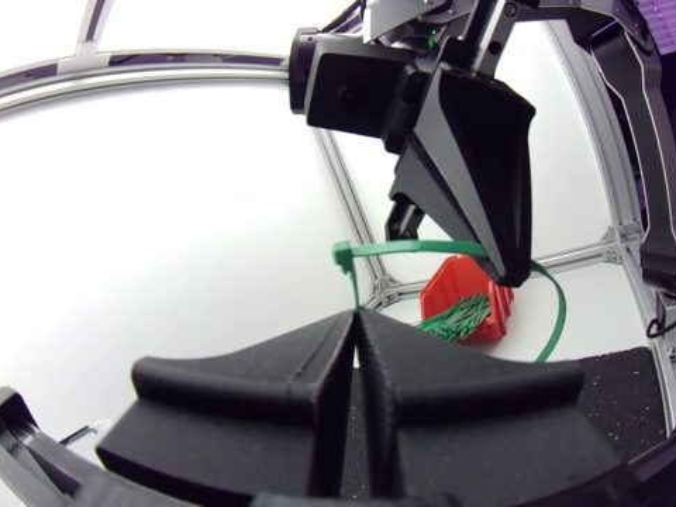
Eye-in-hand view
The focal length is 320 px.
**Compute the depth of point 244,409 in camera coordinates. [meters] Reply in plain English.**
Relative to the camera, point 244,409 sits at a depth of 0.038 m.

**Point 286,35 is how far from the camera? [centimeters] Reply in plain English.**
Relative to the camera, point 286,35 sits at a depth of 70.2 cm.

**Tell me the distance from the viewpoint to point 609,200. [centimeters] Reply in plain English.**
The z-distance from the camera to point 609,200 is 51.2 cm.

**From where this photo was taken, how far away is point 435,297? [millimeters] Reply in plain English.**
The camera sees point 435,297 at a depth of 626 mm.

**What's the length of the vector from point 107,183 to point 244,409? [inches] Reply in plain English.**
The direct distance between point 107,183 and point 244,409 works out to 25.2 in.

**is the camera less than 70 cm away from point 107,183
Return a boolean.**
true

